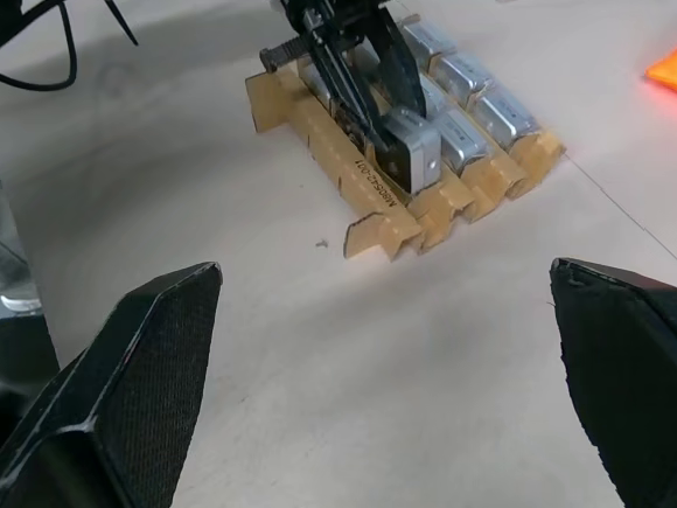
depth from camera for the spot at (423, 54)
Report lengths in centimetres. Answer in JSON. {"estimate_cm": 36.4}
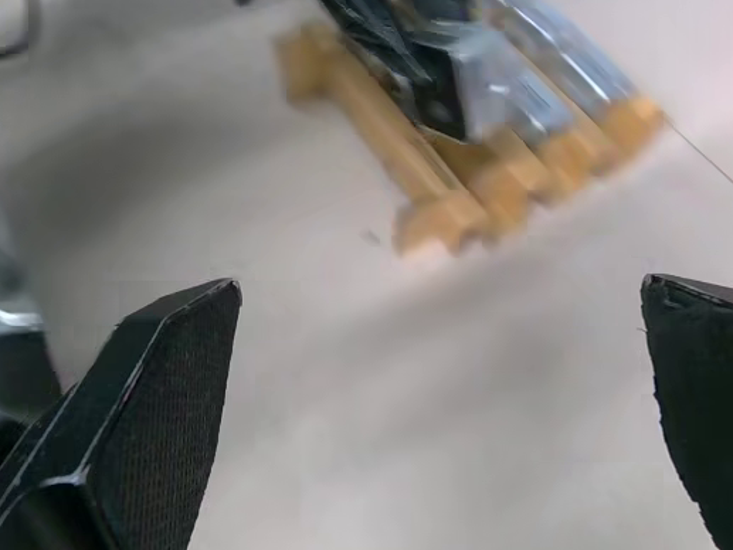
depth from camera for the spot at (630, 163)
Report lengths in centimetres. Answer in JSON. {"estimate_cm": 34.6}
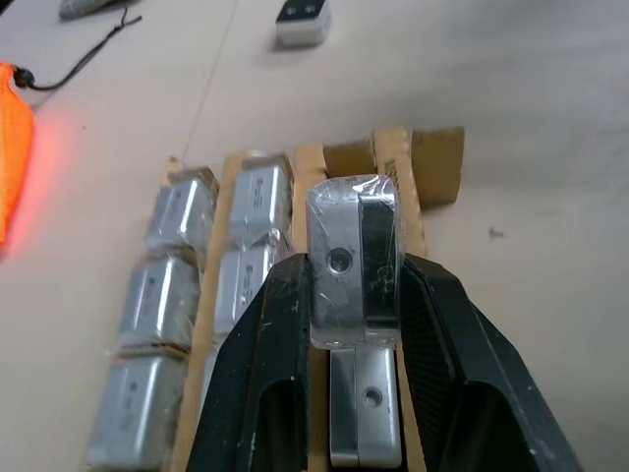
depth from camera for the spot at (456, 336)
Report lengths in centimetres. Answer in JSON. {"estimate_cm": 6.6}
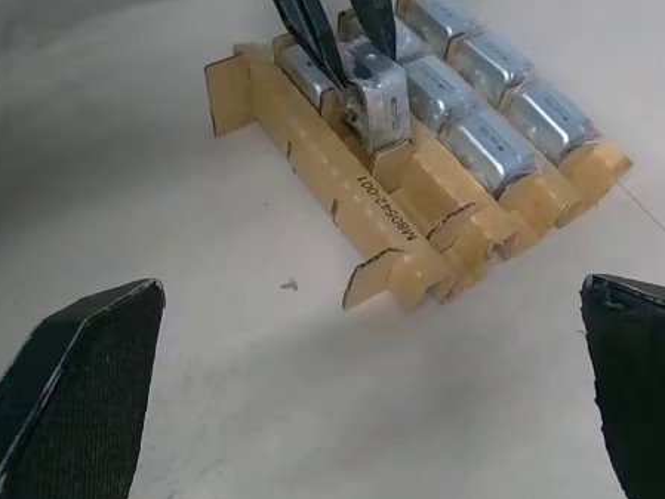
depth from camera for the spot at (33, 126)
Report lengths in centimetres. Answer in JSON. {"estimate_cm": 33.7}
